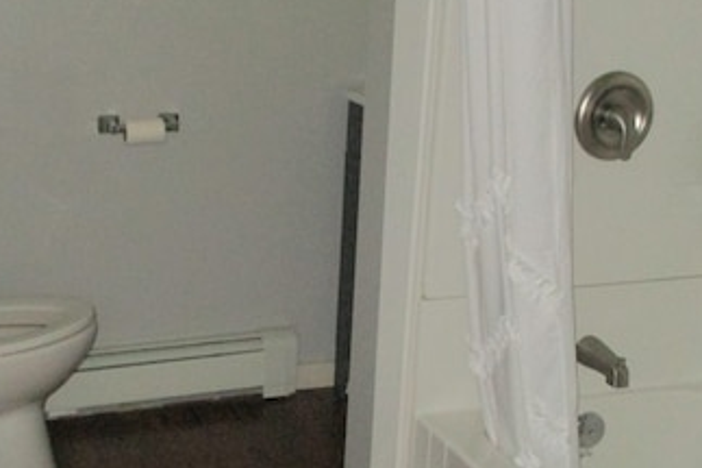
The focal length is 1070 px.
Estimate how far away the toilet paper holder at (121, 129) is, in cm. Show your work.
Opposite edges: (96, 127), (180, 125)
True span ~ 21.7 cm
Span in the image = sqrt((180 - 96)**2 + (127 - 125)**2) = 84 px
Depth = focal length * true span / span in the image = 1070 * 21.7 / 84 = 276.4 cm
